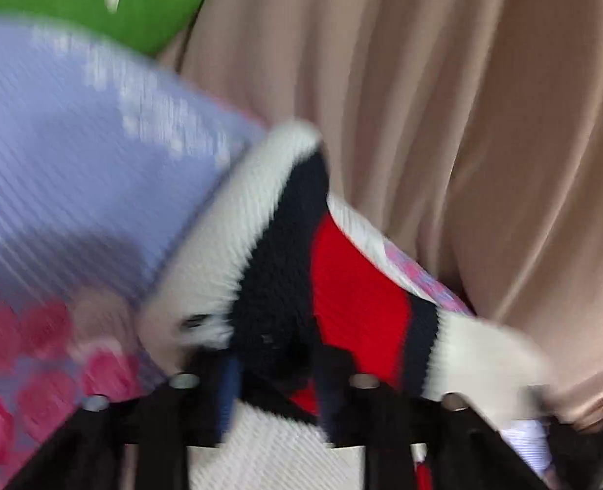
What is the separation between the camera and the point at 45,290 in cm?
10.1

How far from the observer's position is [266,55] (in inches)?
9.81

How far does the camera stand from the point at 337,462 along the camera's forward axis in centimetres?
16.6

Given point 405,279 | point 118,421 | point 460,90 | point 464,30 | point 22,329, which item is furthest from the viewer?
point 405,279

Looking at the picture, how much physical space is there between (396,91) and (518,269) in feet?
0.84

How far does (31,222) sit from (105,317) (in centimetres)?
6.4

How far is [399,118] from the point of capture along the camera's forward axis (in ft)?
0.89

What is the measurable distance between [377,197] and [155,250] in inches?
10.62

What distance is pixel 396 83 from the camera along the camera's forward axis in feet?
0.81

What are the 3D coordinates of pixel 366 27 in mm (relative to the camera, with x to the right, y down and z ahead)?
(63, -194, 215)

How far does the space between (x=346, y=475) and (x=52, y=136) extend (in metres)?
0.29

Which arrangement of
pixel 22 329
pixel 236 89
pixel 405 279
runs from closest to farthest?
pixel 22 329
pixel 236 89
pixel 405 279

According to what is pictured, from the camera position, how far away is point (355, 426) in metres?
0.07

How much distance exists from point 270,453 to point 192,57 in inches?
13.74

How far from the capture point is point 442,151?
0.911ft

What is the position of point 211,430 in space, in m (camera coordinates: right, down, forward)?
(-0.021, 0.046, 0.062)

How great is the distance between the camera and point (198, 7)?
0.22 meters

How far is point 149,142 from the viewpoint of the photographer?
17.0 cm

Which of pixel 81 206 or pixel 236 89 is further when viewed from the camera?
pixel 236 89

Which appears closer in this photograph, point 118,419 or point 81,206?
point 118,419

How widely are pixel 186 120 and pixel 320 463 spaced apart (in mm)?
259

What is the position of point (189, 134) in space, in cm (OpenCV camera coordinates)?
(-7.9, -8.0, 19.7)

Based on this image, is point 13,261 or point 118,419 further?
point 13,261
